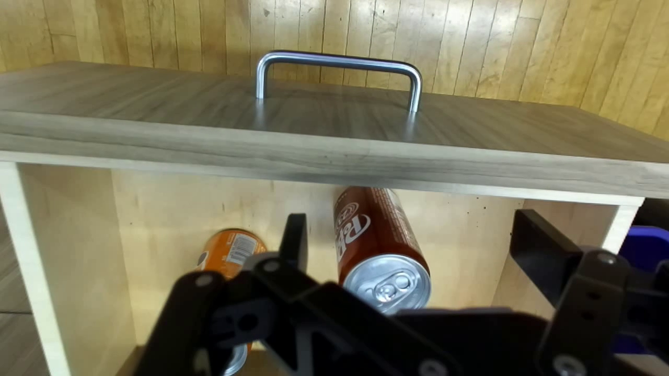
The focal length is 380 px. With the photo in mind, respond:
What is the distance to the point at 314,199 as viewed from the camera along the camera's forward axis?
1.054 feet

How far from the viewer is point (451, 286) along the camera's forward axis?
1.195 ft

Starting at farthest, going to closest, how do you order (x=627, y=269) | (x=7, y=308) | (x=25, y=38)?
(x=25, y=38) > (x=7, y=308) > (x=627, y=269)

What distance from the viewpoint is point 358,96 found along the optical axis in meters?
0.287

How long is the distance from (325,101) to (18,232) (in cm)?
20.9

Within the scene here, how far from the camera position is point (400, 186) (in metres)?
0.198

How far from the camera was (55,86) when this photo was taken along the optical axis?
0.215m

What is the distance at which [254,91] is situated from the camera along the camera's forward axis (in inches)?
10.15

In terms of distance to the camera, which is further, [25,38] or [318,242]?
[25,38]

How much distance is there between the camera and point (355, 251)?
0.768ft

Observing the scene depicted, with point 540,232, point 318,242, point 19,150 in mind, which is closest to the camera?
point 540,232

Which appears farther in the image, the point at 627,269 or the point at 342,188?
the point at 342,188

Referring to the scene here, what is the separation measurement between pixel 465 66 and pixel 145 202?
0.901 m

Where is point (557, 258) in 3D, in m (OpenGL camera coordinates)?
(0.074, -0.024, -0.128)

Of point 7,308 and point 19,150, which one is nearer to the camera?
point 19,150

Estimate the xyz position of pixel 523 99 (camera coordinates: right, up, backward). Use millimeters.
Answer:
(505, 241, -1040)

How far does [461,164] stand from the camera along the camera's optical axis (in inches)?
7.63

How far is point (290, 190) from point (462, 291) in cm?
19.2

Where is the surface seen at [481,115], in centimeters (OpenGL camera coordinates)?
(10.2, 5.1, -27.2)

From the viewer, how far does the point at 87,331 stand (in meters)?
0.305

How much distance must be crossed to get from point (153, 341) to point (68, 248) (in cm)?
23.9

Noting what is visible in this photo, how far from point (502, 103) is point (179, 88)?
25.1cm

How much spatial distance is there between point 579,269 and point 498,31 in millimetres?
1011
